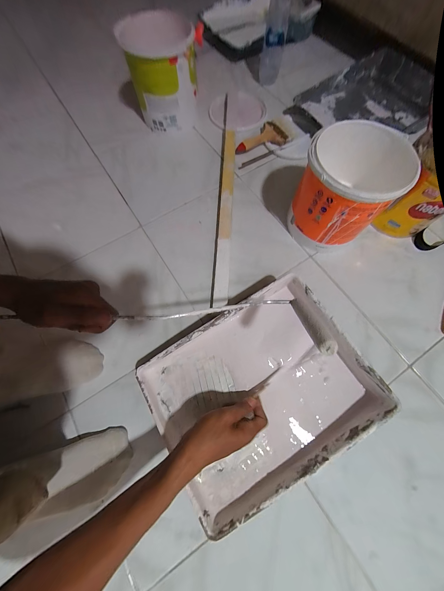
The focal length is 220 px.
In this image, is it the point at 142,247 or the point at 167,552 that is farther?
the point at 142,247

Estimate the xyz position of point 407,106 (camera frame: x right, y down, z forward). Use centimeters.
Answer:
(63.0, -64.2, 73.2)

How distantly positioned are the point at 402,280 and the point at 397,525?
18.25 inches

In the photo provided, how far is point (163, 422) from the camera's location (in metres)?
0.385

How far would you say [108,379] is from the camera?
1.434 ft

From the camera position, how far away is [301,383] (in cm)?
40.3

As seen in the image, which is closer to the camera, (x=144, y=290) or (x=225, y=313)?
(x=225, y=313)

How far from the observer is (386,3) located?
0.688 meters

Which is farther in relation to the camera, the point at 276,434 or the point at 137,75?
the point at 137,75

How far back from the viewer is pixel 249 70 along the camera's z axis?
2.749 feet

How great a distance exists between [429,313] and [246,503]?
525 millimetres

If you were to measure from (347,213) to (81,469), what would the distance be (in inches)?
25.20

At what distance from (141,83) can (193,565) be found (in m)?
1.067

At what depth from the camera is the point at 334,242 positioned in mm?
490

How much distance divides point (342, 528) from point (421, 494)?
0.152 metres

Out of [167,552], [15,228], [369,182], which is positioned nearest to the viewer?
[167,552]

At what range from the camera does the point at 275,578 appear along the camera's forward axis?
0.339 metres

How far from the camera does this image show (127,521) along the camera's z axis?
0.250 m

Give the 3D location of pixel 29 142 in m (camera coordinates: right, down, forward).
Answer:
(-0.631, -0.500, 0.705)

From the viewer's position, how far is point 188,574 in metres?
0.342

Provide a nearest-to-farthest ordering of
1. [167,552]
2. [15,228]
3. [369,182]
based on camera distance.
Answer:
[167,552] < [369,182] < [15,228]

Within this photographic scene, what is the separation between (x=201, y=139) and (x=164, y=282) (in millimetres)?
455

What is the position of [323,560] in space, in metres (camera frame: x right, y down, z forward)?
(0.161, 0.423, 0.343)
